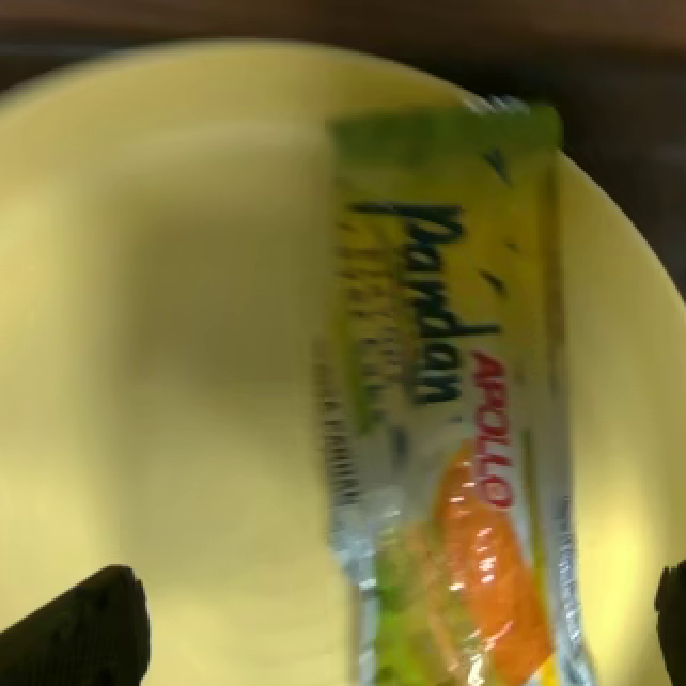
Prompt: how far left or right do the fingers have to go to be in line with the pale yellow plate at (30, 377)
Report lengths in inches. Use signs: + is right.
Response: -2.9

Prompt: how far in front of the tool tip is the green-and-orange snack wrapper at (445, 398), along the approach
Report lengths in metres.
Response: 0.044

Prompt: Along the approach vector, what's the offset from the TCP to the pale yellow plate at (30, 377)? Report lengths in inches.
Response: 2.0

